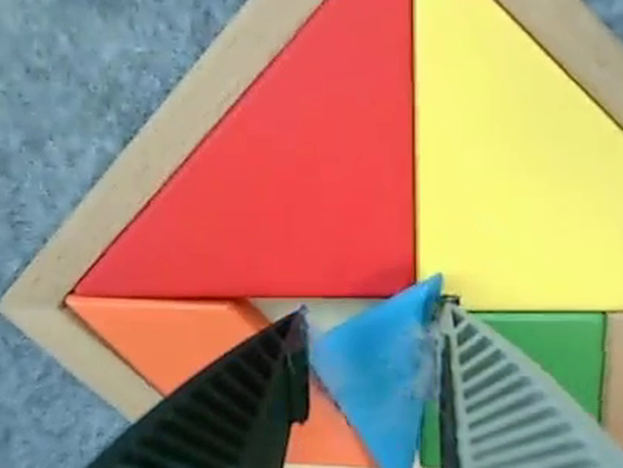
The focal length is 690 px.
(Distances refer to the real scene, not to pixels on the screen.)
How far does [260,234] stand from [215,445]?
0.148 ft

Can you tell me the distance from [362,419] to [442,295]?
0.027 metres

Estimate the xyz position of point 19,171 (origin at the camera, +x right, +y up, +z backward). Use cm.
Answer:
(-5.8, 1.3, -14.2)

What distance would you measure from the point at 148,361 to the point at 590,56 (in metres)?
0.100

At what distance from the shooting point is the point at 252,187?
0.128 metres

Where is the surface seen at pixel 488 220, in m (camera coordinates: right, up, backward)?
(0.032, 0.002, -0.122)

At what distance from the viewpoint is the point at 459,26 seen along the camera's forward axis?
0.374ft

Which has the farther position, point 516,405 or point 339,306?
point 339,306

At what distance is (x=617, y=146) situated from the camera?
0.380 feet

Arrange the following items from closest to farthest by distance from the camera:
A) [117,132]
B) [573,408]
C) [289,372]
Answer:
[573,408], [289,372], [117,132]

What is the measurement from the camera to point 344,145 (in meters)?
0.123

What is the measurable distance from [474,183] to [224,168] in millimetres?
45

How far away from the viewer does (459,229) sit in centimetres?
12.3

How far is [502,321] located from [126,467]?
0.071 meters

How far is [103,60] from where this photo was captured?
5.28 inches

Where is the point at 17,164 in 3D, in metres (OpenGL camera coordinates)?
(-0.059, 0.014, -0.142)

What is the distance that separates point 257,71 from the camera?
122 mm

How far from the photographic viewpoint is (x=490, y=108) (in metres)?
0.117

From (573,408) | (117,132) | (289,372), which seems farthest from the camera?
(117,132)

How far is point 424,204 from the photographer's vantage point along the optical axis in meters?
0.123

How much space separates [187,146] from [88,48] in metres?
0.028

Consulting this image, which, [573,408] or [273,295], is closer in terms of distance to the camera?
[573,408]
